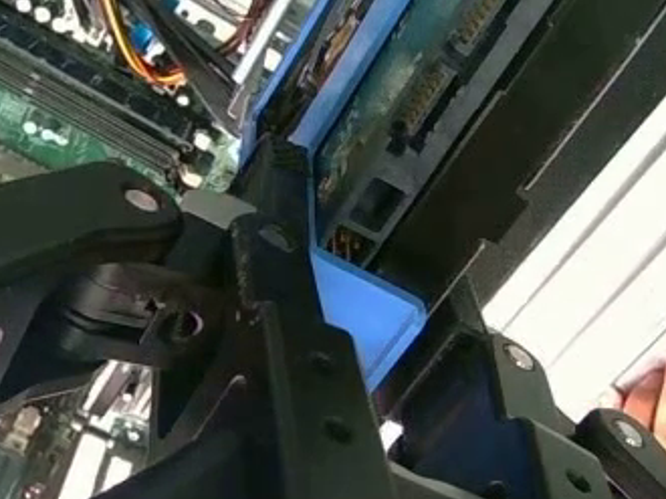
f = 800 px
**Is the bare circuit board near <463, 29> farther from the camera than pixel <334, 134>, or is it the other way around?**
Of the bare circuit board near <463, 29> and pixel <334, 134>, the one farther from the camera is pixel <334, 134>.

**Is pixel <336, 338> farther from the camera than pixel <386, 194>, or is it the other way around?**
Of pixel <336, 338> and pixel <386, 194>, the one farther from the camera is pixel <386, 194>.

**Is pixel <646, 83> farther from the camera than pixel <7, 114>, or is it the other way around?**
Of pixel <646, 83> and pixel <7, 114>, the one farther from the camera is pixel <7, 114>.

**Is pixel <200, 427> farther from the camera than pixel <483, 231>, or is it the other way around?**
Of pixel <200, 427> and pixel <483, 231>, the one farther from the camera is pixel <483, 231>.

**what's the real distance the bare circuit board near <463, 29> to pixel <7, 114>
I need it in cm.**
The real-world distance between the bare circuit board near <463, 29> and pixel <7, 114> is approximately 32.9 cm.

**How far would I have to move to get from pixel <646, 83> to pixel <334, 134> in a straight line (cm)?**
From pixel <646, 83> to pixel <334, 134> it is 11.7 cm.

